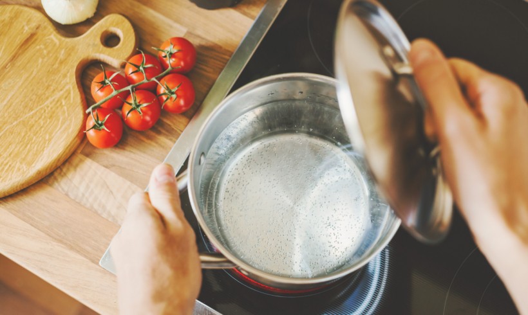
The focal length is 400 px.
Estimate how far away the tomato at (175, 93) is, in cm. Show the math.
Endpoints: (175, 73), (175, 114)
True span: about 6.7 cm
Apparent span = 114 - 73 = 41 px
Depth = focal length * true span / apparent span = 400 * 6.7 / 41 = 65.4 cm
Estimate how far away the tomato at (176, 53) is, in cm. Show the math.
Endpoints: (157, 55), (197, 55)
True span: about 6.6 cm
Apparent span = 197 - 157 = 40 px
Depth = focal length * true span / apparent span = 400 * 6.6 / 40 = 66.0 cm
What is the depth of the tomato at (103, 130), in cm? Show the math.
Endpoints: (103, 108), (103, 148)
True span: about 6.5 cm
Apparent span = 148 - 108 = 40 px
Depth = focal length * true span / apparent span = 400 * 6.5 / 40 = 65.0 cm
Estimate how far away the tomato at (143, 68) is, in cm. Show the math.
Endpoints: (126, 61), (159, 74)
True span: about 5.9 cm
Apparent span = sqrt((159 - 126)^2 + (74 - 61)^2) = 35 px
Depth = focal length * true span / apparent span = 400 * 5.9 / 35 = 67.4 cm
